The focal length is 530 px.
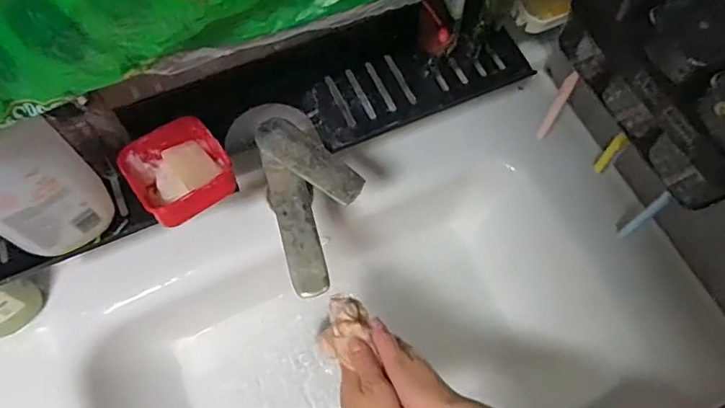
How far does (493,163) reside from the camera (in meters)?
0.74

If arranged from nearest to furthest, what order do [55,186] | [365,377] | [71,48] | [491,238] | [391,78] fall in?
[71,48], [55,186], [365,377], [391,78], [491,238]

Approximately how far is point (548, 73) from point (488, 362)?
16.48 inches

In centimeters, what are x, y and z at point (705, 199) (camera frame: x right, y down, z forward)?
(28.3, -0.4, 44.0)

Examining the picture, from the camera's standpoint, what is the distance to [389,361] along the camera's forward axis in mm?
510

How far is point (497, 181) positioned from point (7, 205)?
0.57 metres

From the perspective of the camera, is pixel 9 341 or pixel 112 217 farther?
pixel 9 341

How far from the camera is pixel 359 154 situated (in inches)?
28.75

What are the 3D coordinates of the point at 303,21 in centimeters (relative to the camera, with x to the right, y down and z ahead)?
(-3.5, -10.8, 31.6)

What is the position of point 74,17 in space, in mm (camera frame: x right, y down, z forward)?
(-115, -74, 213)

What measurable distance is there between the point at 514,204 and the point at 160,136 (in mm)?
469

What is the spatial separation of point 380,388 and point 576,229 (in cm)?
38.4

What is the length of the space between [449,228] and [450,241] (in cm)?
1.8

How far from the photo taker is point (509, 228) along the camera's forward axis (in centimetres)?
74.9

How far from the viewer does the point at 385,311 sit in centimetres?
75.7

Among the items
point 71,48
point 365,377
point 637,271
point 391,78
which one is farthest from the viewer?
point 637,271

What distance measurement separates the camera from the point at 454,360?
761 mm

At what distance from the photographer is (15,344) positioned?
0.61 metres

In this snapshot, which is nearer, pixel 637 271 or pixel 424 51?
pixel 424 51

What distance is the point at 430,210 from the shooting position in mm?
759

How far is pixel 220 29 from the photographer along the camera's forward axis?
31.2 cm

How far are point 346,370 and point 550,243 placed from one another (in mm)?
364

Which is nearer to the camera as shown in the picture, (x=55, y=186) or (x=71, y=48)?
(x=71, y=48)
